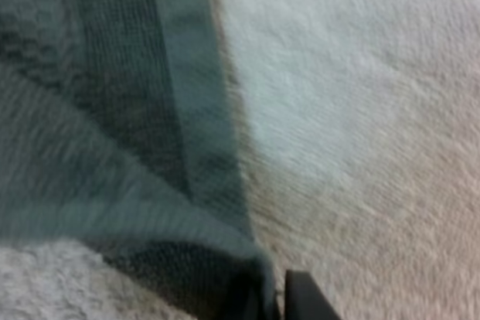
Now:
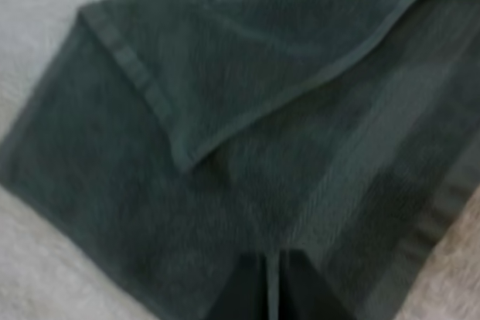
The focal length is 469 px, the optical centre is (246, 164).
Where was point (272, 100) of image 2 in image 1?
out of view
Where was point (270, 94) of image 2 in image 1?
out of view
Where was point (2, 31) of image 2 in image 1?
out of view
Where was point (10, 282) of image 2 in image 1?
out of view
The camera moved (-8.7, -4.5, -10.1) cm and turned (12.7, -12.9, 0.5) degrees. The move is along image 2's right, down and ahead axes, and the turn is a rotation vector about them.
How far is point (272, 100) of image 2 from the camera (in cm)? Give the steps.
Match in image 1: out of view, so can't triangulate
Depth by eye ~ 26.8 cm
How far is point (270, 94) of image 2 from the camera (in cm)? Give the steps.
Match in image 1: out of view, so can't triangulate
Depth by eye ~ 26.9 cm
